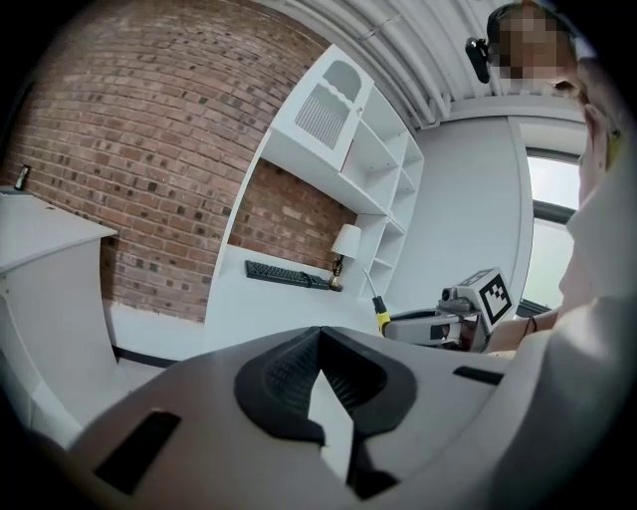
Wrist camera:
<question>Taking 200 centimetres as the threshold, is the surface at (429, 222) beyond it from the camera?</question>
<answer>No</answer>
<question>Report the depth value at the surface at (223, 186). (Unit: centimeters)</question>
<answer>60.0 centimetres</answer>
<question>From the camera's point of view, is the surface at (365, 121) more than 40 centimetres away?</question>
<answer>Yes</answer>
